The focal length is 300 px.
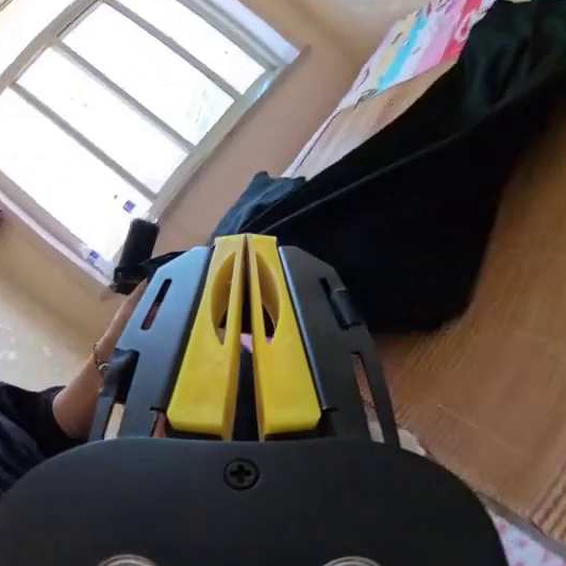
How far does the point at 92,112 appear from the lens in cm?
136.6

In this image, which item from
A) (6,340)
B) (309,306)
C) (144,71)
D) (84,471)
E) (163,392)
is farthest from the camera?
(144,71)

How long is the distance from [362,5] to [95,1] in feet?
5.743

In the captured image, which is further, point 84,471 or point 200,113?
point 200,113

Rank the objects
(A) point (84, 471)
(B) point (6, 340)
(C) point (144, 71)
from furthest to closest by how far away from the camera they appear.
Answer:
(C) point (144, 71) > (B) point (6, 340) > (A) point (84, 471)

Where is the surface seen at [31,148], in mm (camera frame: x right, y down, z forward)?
(-1512, -783, 1265)

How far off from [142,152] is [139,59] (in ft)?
2.110

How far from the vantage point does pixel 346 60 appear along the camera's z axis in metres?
1.657

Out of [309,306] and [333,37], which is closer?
[309,306]

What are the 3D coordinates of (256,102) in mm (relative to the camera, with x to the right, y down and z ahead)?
(-135, -1079, 1586)

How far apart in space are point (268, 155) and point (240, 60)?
737mm

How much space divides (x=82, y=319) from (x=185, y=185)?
1.015 meters

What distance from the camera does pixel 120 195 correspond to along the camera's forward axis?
1544 mm

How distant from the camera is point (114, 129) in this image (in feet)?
4.749

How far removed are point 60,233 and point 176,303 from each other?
1.886m

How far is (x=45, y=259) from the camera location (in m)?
1.357

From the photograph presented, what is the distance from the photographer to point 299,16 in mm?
1475

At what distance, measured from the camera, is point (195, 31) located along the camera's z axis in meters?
1.464

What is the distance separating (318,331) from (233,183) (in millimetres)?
1701

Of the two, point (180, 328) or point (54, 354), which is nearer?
point (180, 328)

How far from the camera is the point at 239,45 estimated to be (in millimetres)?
1571

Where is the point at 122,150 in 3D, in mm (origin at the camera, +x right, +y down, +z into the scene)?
(-950, -781, 1498)

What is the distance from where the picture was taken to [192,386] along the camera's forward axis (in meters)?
0.067
